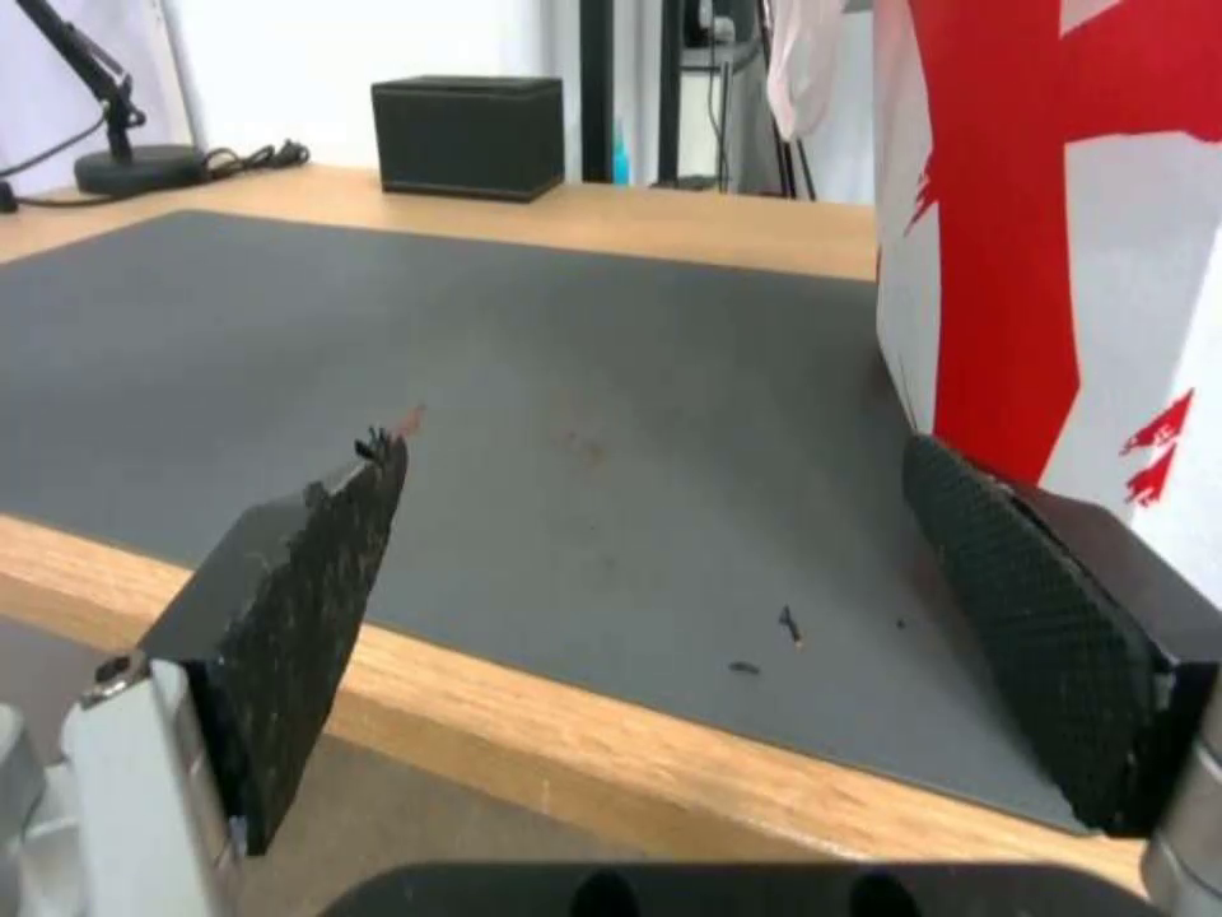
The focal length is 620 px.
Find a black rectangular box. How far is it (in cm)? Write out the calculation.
Position in the image: (456, 135)
Endpoints: (377, 138), (563, 138)
Size in the image = 563 - 377 = 186 px
Real size ≈ 22.6 cm
Depth = focal length · real size / size in the image = 620 · 22.6 / 186 = 75.3 cm
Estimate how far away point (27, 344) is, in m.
0.434
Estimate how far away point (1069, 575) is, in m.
0.084
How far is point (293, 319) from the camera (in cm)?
46.5
